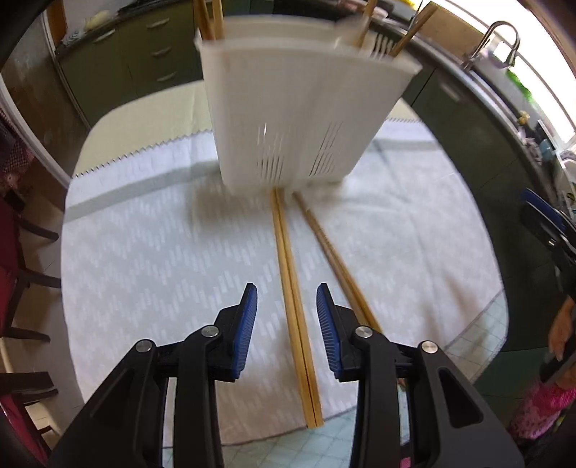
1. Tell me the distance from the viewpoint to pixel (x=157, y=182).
That's 0.216 meters.
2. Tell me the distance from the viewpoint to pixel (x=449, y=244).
That's 0.242 meters.
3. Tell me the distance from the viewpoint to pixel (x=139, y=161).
That's 0.223 meters.
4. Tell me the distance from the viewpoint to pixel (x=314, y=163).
That's 0.197 meters.
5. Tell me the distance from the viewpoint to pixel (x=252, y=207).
That's 0.220 meters.
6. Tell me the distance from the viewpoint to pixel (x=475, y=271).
That's 0.235 meters.
